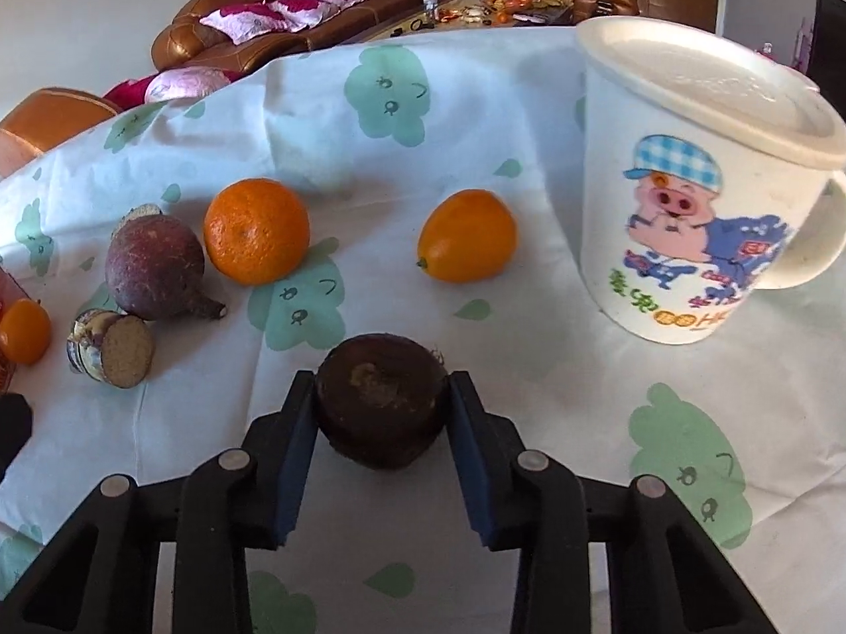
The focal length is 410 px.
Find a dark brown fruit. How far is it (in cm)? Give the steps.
Pixel: (380, 385)
Opposite edges: (316, 398), (447, 404)
Span in the image = sqrt((447 - 316)^2 + (404 - 398)^2) = 131 px
Physical span: about 3.5 cm
Distance = focal length * physical span / span in the image = 410 * 3.5 / 131 = 11.0 cm
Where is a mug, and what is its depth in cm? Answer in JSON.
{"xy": [719, 191], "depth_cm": 7.2}
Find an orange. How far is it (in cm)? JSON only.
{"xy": [254, 226], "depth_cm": 16.0}
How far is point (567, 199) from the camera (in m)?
0.180
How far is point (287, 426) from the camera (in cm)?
8.9
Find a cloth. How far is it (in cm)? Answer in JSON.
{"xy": [534, 334], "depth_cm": 14.1}
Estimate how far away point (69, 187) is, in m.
0.220
